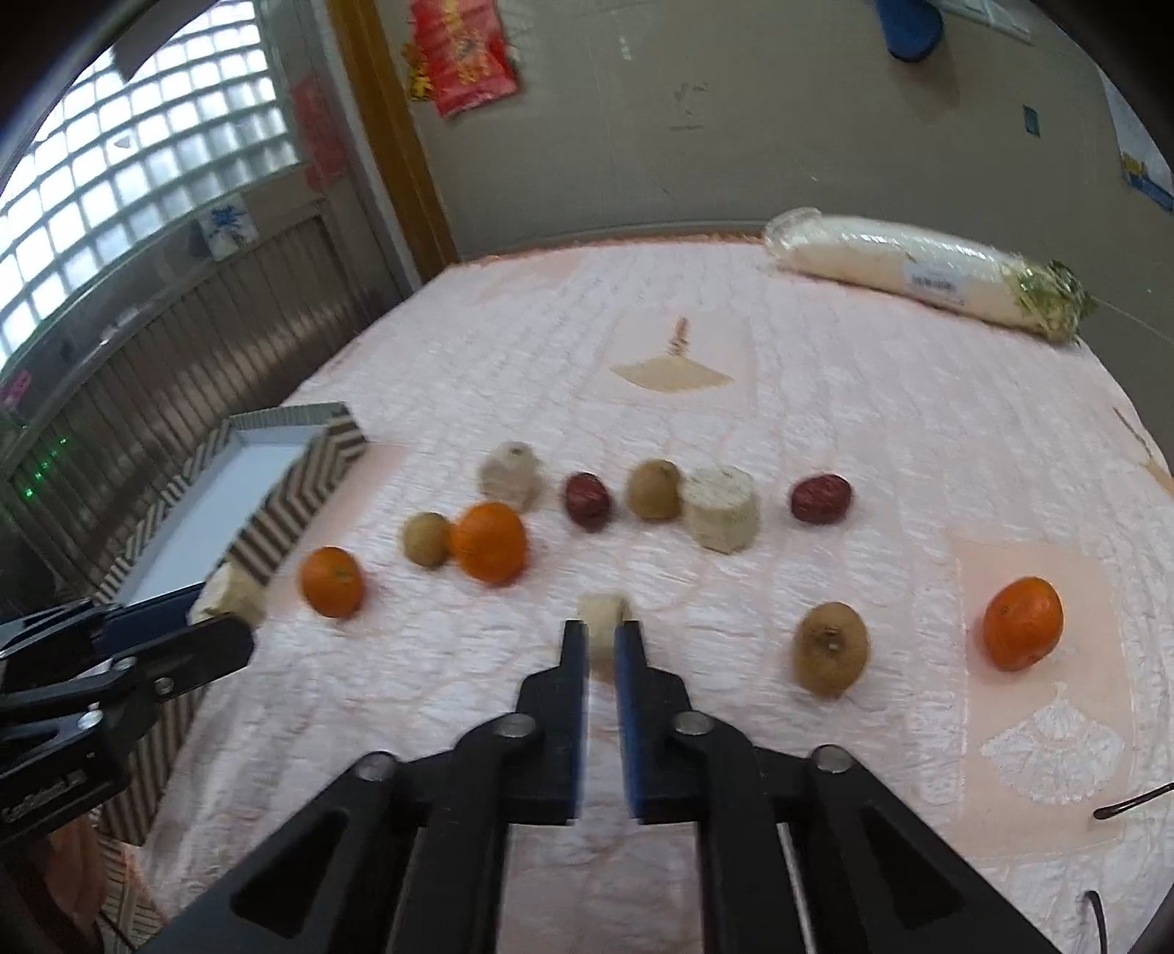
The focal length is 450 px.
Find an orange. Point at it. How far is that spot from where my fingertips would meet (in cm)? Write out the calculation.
Where the fingertips would meet: at (593, 645), depth ~ 12.9 cm
Orange: at (486, 538), depth ~ 17.1 cm
Forward = object depth - fingertip depth = 17.1 - 12.9 = 4.2 cm
Right of the fingertips ~ -4.0 cm
Down from the fingertips ~ -3.0 cm
Straight-line distance = sqrt(forward**2 + right**2 + down**2) = sqrt(4.2**2 + (-4.0)**2 + (-3.0)**2) = 6.5 cm
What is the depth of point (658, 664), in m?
0.148
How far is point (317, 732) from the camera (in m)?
0.151
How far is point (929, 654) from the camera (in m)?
0.121
